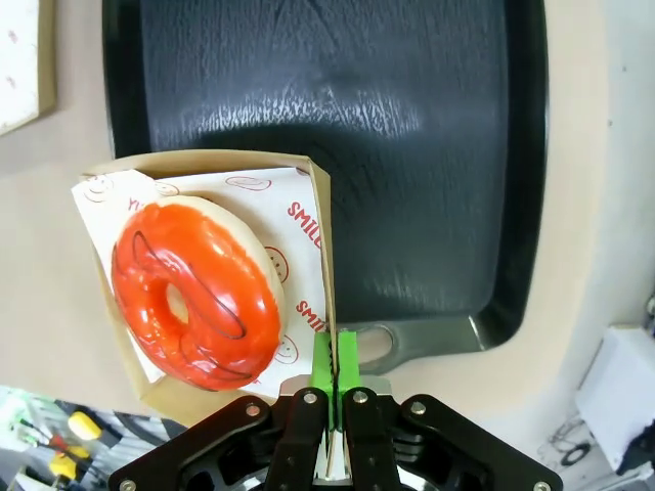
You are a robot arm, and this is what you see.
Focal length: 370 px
Ranking the point at 338,254 and the point at 611,172 by depth, the farther comes out as the point at 611,172.
Seen from the camera, the paper-lined cardboard box @ 324,235 lies at a depth of 14.0 centimeters.
Relative to the camera, the point at 191,395 sits at a depth of 18.9 centimeters.
The point at 604,109 sits 22.1 centimeters from the camera.
The estimated distance from the point at 260,148 to the paper-lined cardboard box @ 324,235 is 12.3 centimeters.
When the point at 241,425 and the point at 260,148 are compared by distance to the camera, the closer is the point at 241,425.
A string stretched from the point at 39,145 to the point at 241,425 would measure 30.0 centimeters.
